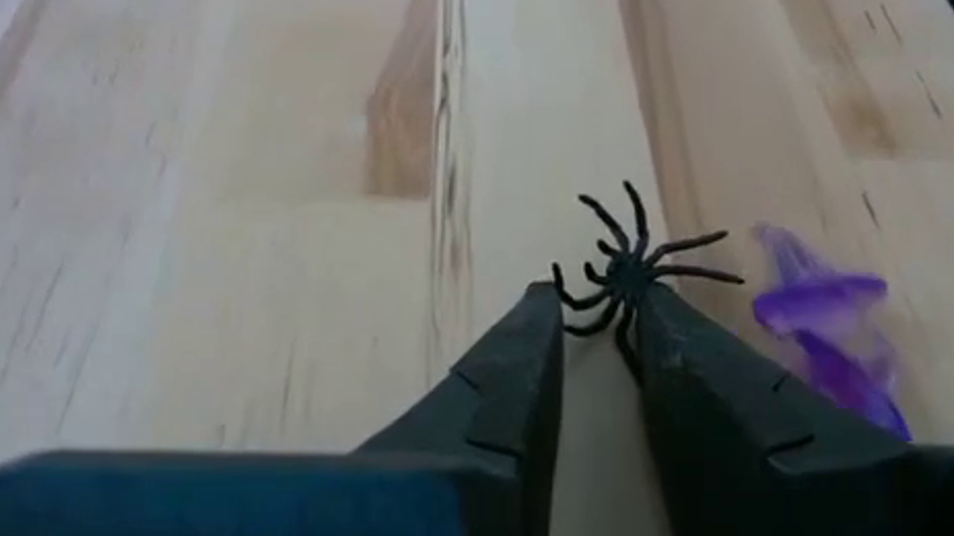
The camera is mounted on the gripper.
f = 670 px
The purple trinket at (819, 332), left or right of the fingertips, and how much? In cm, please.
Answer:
3.7 cm right
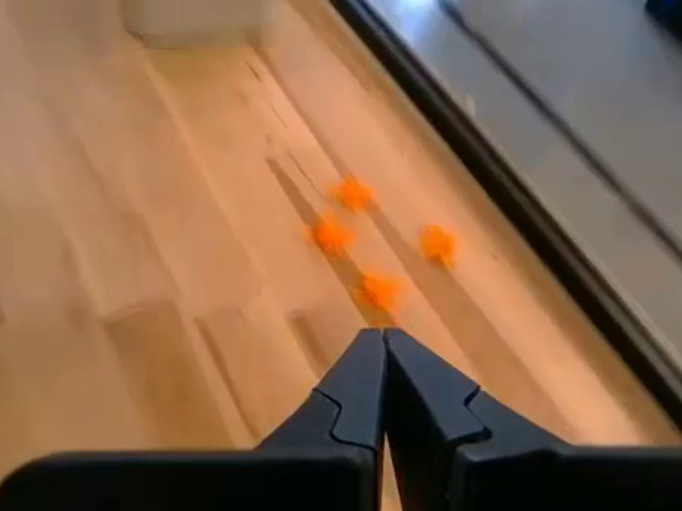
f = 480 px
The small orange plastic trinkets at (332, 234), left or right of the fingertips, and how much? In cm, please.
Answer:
1.7 cm left
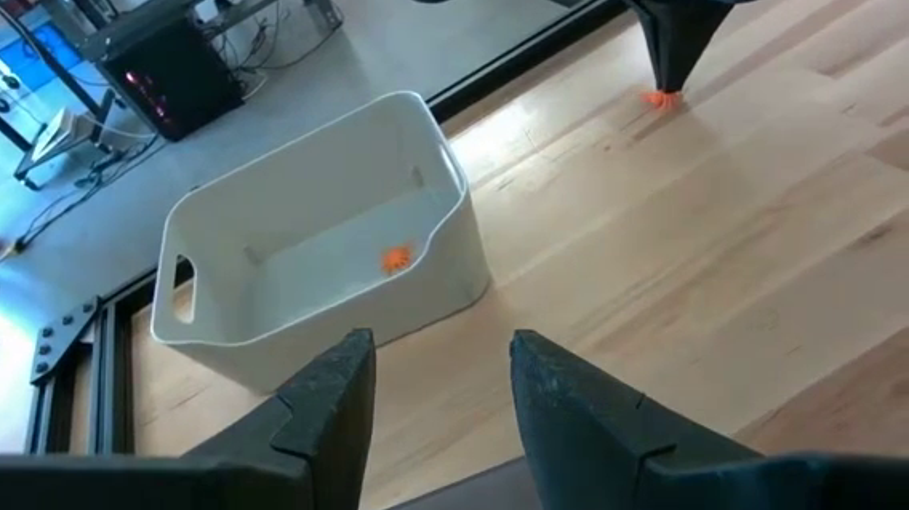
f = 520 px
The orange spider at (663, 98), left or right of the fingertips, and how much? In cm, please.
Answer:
17.7 cm right
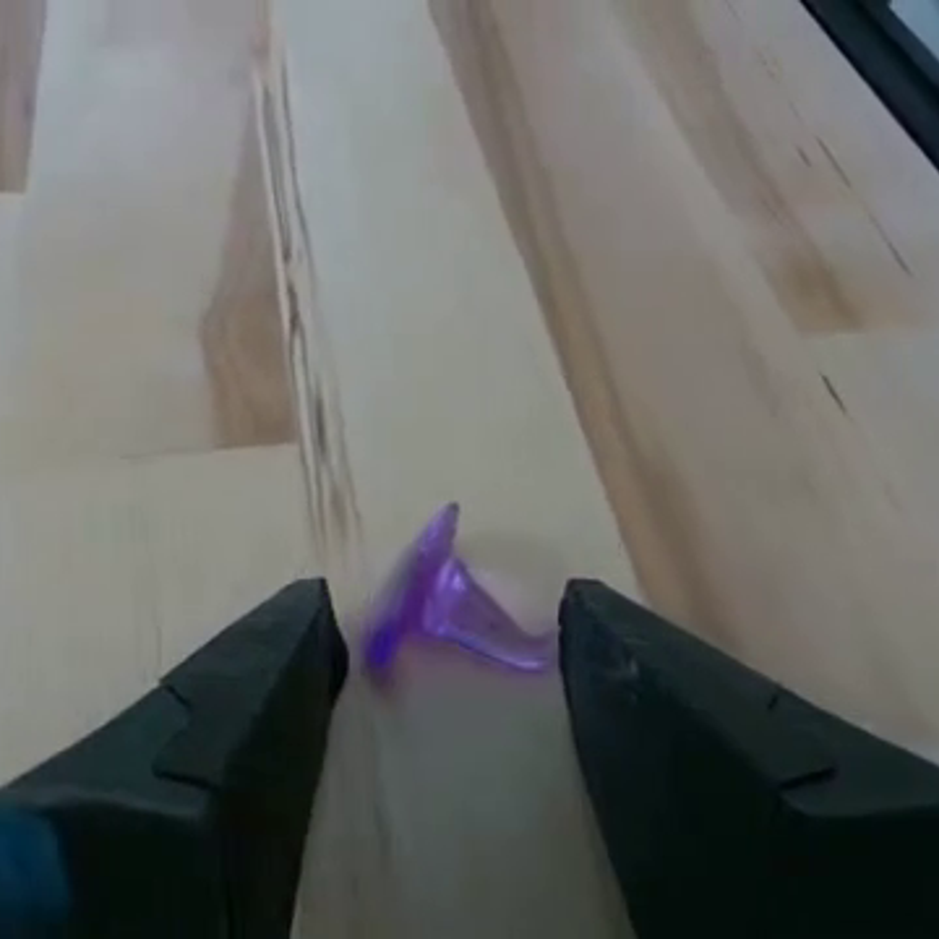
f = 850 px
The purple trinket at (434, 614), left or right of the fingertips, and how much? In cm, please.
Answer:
0.3 cm left
